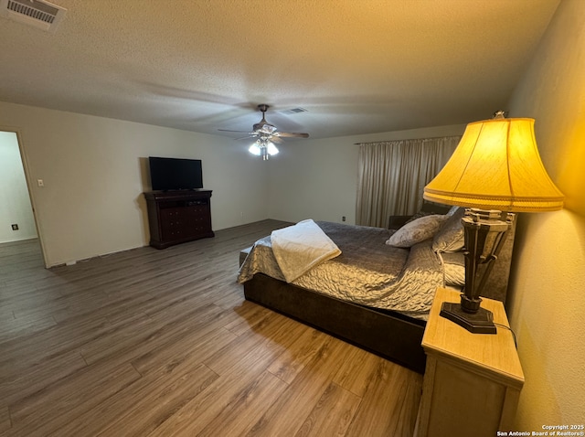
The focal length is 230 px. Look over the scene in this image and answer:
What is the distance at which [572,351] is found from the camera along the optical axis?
0.74 m

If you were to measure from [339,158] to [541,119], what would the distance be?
4206 millimetres

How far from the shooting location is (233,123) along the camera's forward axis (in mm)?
4102

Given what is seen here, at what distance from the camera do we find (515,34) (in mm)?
1541

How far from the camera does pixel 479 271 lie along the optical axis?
1.23 metres

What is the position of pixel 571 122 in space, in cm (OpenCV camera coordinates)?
(118, -41, 96)

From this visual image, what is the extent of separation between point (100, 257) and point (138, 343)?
9.35ft

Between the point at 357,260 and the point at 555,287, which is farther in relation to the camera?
the point at 357,260

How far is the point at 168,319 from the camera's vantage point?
7.52ft

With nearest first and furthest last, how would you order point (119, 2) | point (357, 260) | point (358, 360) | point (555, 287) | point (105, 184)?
point (555, 287) < point (119, 2) < point (358, 360) < point (357, 260) < point (105, 184)

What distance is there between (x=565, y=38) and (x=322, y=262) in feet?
6.55

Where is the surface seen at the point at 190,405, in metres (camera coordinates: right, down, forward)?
(-0.65, 1.20, 1.45)

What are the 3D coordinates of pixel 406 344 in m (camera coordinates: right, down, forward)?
(0.85, 0.94, 1.70)

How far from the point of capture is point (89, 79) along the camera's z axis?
2.24m

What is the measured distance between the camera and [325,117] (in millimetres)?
3611

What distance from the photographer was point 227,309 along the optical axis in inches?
97.3

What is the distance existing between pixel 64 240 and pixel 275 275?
12.0 ft

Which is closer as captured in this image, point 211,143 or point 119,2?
point 119,2

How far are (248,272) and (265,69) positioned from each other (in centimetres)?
202

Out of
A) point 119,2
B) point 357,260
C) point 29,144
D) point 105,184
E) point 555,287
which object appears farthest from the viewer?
point 105,184

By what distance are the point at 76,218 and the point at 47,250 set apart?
58cm

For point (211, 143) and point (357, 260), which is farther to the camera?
point (211, 143)

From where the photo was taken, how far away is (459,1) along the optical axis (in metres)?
1.25
